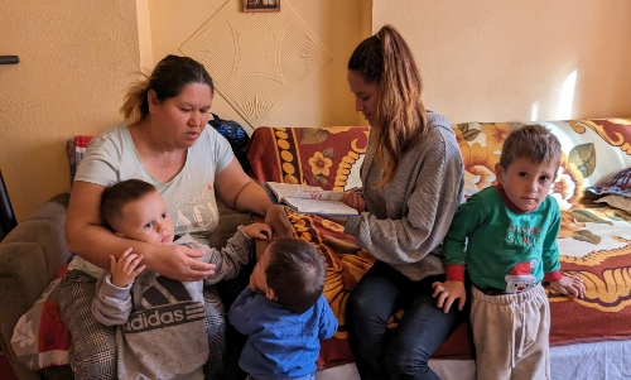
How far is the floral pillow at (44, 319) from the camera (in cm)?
139.2
